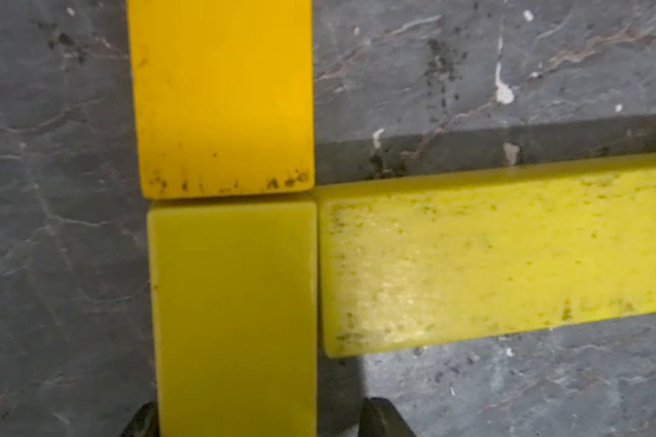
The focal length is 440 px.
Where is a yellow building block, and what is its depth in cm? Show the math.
Position in the image: (233, 257)
Edges: (159, 399), (315, 394)
Apparent size = √((315 - 159)² + (399 - 394)²) = 156 px
Physical size ≈ 2.8 cm
Distance from the camera = focal length · physical size / apparent size = 440 · 2.8 / 156 = 7.9 cm
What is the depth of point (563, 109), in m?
0.094
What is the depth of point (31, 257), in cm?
8.6
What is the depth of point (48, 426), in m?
0.093
